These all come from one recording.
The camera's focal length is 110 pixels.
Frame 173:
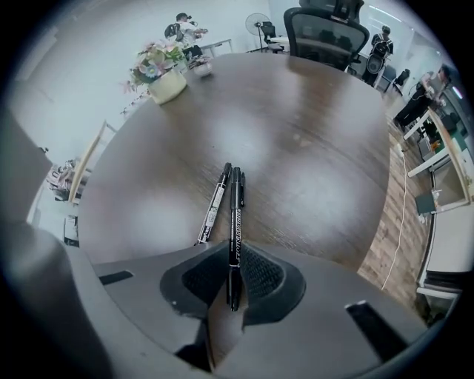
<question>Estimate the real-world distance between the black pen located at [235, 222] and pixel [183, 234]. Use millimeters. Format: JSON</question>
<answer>{"estimate_mm": 70}</answer>
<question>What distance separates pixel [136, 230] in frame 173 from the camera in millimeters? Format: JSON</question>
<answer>{"estimate_mm": 146}</answer>
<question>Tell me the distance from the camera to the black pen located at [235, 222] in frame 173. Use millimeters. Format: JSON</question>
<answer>{"estimate_mm": 115}</answer>
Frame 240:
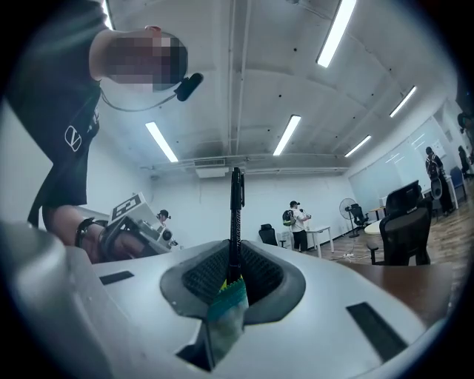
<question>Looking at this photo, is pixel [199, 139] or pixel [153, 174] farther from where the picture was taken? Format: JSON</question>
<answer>{"estimate": "pixel [153, 174]"}</answer>
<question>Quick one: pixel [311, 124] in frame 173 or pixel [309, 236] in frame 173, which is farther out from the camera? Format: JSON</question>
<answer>{"estimate": "pixel [311, 124] in frame 173"}</answer>
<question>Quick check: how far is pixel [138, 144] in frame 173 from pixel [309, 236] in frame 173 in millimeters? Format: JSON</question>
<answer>{"estimate_mm": 390}</answer>
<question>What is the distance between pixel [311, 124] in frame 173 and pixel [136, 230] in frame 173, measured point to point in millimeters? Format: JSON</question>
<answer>{"estimate_mm": 333}</answer>
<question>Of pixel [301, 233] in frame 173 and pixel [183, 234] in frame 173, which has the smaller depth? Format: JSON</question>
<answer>{"estimate": "pixel [301, 233] in frame 173"}</answer>
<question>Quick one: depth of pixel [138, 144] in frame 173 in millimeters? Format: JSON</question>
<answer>{"estimate_mm": 224}</answer>
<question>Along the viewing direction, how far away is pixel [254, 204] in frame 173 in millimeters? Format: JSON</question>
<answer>{"estimate_mm": 121}</answer>
